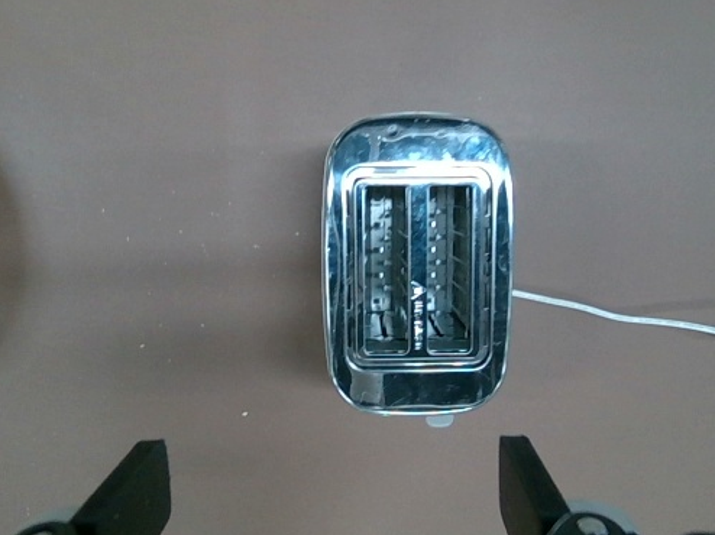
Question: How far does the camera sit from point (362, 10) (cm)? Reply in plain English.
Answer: From where the picture was taken, point (362, 10) is about 59.9 centimetres away.

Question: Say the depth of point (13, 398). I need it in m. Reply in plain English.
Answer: The distance from the camera to point (13, 398) is 0.656 metres.

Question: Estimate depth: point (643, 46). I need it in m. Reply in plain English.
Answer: From the viewpoint of this photo, point (643, 46) is 0.601 metres away.

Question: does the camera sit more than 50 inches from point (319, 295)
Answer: No

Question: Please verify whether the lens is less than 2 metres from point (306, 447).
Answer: Yes

